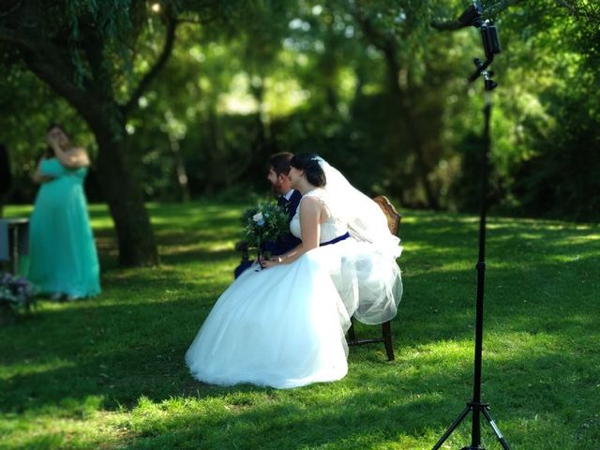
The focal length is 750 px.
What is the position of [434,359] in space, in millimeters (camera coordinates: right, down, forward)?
(1203, 1203, 6699)

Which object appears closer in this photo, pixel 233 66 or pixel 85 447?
pixel 85 447

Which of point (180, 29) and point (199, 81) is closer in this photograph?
point (180, 29)

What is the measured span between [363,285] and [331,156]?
16.8 meters

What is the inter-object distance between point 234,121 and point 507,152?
13.1 m

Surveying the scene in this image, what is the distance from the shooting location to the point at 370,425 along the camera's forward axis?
5.47 metres

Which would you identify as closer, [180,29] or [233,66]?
[180,29]

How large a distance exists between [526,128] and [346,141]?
7350 millimetres

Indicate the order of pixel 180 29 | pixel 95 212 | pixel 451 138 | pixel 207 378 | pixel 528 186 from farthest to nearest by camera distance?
pixel 451 138 → pixel 95 212 → pixel 528 186 → pixel 180 29 → pixel 207 378

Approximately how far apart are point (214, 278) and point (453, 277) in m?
3.44

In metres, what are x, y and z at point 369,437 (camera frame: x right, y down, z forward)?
(0.49, 1.50, 5.29)

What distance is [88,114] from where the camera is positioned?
11086mm

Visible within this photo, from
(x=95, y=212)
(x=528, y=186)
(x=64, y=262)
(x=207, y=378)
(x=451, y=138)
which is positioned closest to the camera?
(x=207, y=378)

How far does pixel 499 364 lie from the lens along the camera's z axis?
6508 mm

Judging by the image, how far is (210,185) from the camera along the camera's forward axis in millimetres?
28156

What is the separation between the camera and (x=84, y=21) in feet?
35.0

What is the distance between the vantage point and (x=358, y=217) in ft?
23.2

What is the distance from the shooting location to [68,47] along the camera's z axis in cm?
1100

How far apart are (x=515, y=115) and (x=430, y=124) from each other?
10.3 m

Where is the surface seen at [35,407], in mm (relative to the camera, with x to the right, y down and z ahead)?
(-1766, 1216, 4992)

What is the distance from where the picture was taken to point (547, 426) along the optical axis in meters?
5.36

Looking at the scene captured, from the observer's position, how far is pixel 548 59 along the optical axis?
13.8 meters

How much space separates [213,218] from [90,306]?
8.62 meters
